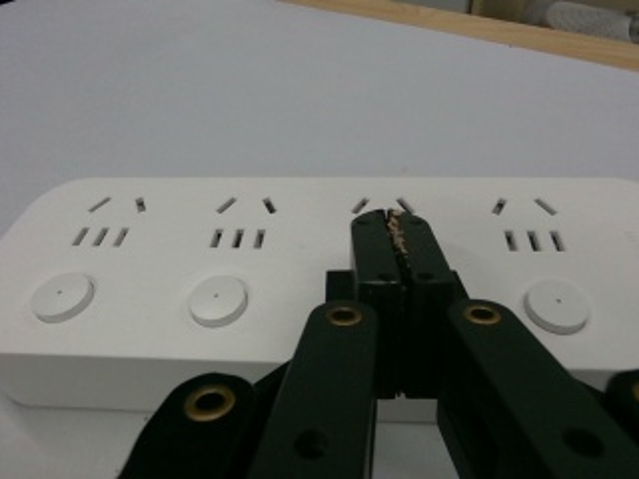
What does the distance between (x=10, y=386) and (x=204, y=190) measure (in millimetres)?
75

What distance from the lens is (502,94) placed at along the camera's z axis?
0.786 ft

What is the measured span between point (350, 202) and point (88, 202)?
0.278 feet

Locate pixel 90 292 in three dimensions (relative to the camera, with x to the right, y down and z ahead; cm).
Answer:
(-6.0, 1.4, 11.8)

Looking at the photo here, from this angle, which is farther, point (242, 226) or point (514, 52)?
point (514, 52)

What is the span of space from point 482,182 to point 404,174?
2.35 inches

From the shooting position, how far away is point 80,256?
12.8 cm

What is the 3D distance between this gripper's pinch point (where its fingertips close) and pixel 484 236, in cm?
3.2

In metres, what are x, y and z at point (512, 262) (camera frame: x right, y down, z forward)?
(0.051, 0.006, 0.112)

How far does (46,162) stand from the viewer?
226mm

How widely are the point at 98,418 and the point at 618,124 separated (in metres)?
0.251

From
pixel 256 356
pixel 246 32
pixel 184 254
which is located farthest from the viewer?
pixel 246 32

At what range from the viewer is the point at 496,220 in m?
0.124

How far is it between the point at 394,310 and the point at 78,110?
0.851 feet

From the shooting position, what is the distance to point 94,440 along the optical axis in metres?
0.121

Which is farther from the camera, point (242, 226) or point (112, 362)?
point (242, 226)

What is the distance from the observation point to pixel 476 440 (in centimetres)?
6.4

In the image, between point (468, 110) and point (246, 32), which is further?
point (246, 32)

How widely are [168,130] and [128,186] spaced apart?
100mm

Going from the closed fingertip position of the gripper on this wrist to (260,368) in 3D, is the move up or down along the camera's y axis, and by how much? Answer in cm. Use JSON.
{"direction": "down", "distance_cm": 2.4}

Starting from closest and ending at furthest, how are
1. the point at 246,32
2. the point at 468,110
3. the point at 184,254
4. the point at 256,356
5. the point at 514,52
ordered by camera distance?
the point at 256,356
the point at 184,254
the point at 468,110
the point at 514,52
the point at 246,32

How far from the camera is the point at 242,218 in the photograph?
5.26 inches

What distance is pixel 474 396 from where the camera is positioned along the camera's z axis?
0.202 ft

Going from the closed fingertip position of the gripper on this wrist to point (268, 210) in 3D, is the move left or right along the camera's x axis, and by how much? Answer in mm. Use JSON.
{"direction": "left", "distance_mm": 32}

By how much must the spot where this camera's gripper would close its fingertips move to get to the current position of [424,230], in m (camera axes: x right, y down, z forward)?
(0.006, -0.008, -0.018)

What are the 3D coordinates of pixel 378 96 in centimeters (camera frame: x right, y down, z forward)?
(3.4, -8.2, 24.9)

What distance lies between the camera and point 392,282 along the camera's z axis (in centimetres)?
7.6
